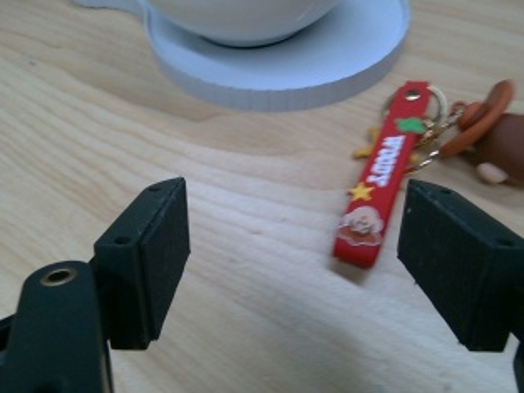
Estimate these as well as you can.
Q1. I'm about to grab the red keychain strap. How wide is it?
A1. 1.5 cm

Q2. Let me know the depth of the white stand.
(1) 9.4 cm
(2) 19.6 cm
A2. (2) 19.6 cm

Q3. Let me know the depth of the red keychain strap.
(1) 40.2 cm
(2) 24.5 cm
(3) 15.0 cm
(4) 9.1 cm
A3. (3) 15.0 cm

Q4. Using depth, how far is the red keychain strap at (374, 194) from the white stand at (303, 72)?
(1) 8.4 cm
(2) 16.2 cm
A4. (1) 8.4 cm

